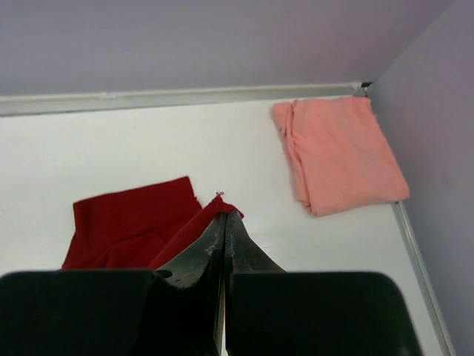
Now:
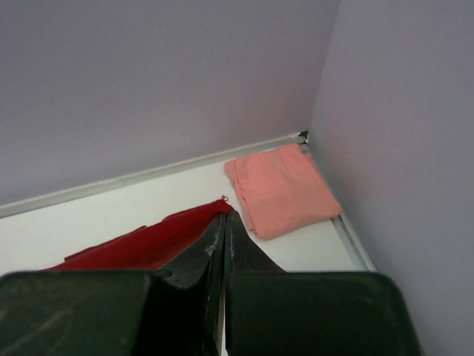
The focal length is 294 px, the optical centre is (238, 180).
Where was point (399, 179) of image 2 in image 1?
out of view
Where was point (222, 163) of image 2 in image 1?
[270, 103]
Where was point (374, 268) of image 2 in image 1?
[424, 265]
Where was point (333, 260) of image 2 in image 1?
[388, 252]
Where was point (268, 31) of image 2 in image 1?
out of view
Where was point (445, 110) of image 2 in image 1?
out of view
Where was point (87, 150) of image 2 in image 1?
[88, 42]
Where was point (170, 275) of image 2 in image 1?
on the gripper
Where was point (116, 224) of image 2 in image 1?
[120, 161]
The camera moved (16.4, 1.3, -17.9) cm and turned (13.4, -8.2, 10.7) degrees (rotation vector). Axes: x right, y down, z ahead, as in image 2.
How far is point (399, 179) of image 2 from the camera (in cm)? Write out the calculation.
Match in image 1: out of view, so can't triangulate
Depth ≈ 50.1 cm
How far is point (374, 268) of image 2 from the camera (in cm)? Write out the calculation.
Match in image 1: (424, 265)
Lens distortion: small
With the camera's turn undone = (424, 265) rotated by (-13.4, 8.2, -10.7) degrees = (535, 312)
Parallax in x = 535 - 374 = 161 px
Pixels from centre = 535 - 238 = 297 px
Depth = (focal length · move right - pixels from centre · move ahead) / parallax = (294 · 16.4 - 297 · (-17.9)) / 161 = (4821.6 - (-5316.3)) / 161 = 10137.9 / 161 = 63.0 cm
